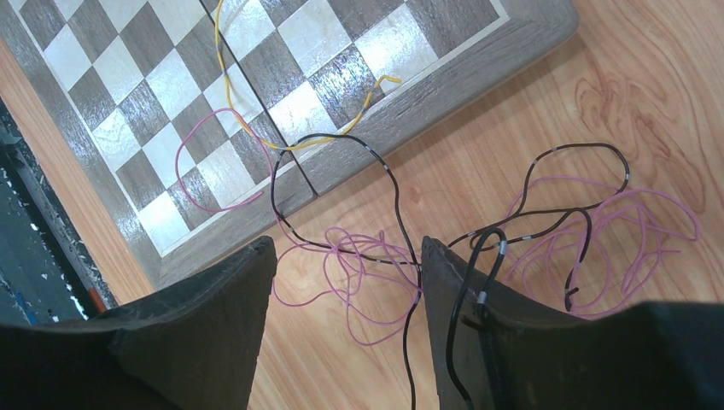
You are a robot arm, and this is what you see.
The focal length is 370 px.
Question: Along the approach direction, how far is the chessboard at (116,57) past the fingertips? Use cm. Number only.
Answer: 12.8

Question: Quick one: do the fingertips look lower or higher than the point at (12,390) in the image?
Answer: higher

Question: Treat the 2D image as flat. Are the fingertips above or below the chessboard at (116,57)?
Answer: below

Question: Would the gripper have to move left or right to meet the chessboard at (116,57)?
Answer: left

